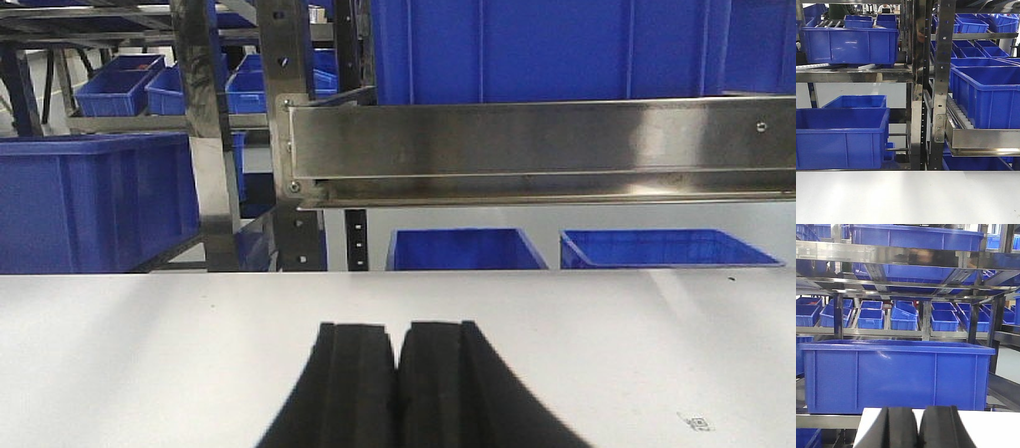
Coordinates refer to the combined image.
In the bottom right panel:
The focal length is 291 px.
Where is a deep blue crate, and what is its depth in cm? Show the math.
Position in the image: (896, 374)
Opposite edges: (805, 377), (988, 377)
Apparent size = 988 - 805 = 183 px
Real size: about 44.1 cm
Depth = focal length * real size / apparent size = 291 * 44.1 / 183 = 70.1 cm
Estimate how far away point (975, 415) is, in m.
0.631
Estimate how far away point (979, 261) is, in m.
0.649
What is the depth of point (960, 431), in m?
0.096
